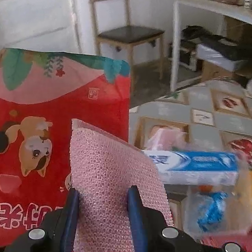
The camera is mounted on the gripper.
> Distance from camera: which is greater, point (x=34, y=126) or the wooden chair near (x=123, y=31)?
The wooden chair near (x=123, y=31).
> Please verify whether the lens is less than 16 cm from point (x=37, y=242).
Yes.
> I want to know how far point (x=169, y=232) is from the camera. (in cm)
7.5 cm.
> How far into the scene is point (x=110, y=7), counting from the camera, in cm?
146.8 cm.
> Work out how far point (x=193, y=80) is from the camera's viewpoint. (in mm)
1632 mm.
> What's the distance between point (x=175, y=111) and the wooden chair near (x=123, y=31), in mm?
1139 mm.
